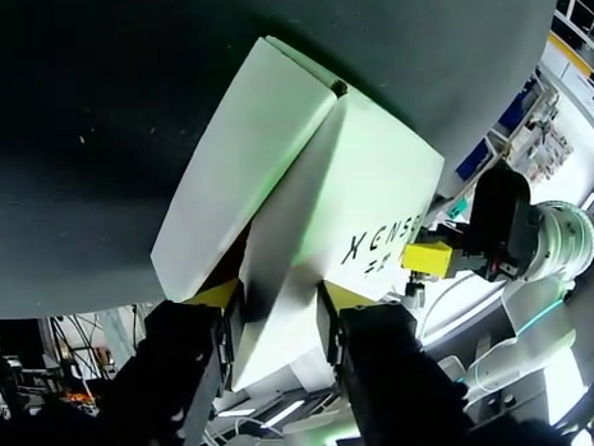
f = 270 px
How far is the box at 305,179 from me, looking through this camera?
Approx. 8.6 cm

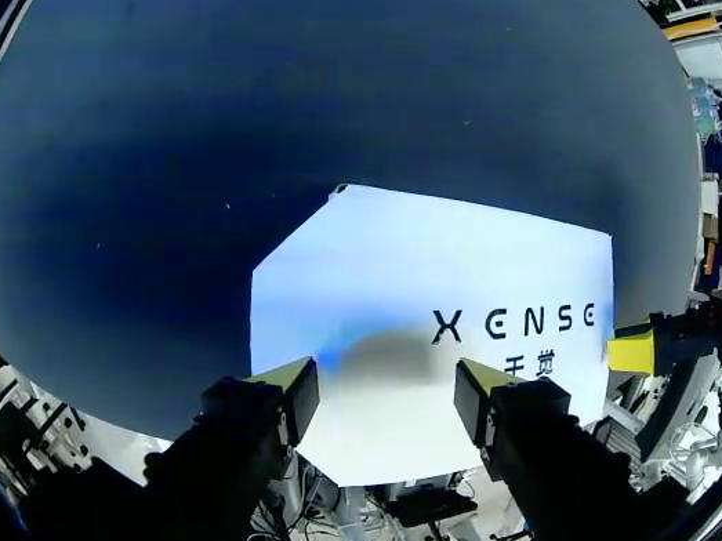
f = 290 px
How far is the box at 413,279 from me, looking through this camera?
Approx. 13.5 cm

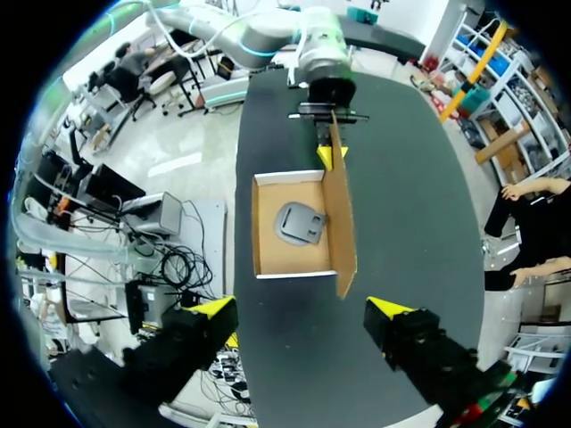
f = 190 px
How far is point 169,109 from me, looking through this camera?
Approx. 145.9 cm

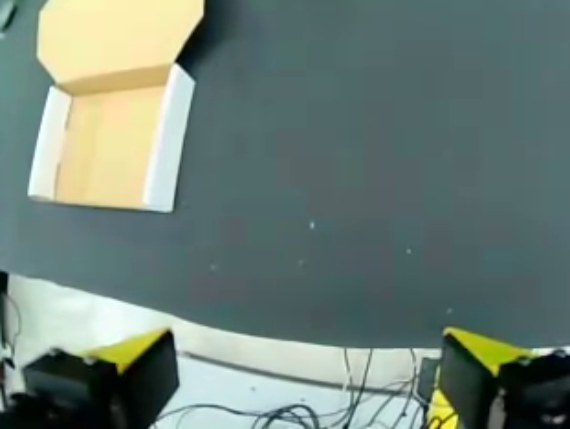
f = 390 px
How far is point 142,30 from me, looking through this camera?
Approx. 34.7 cm

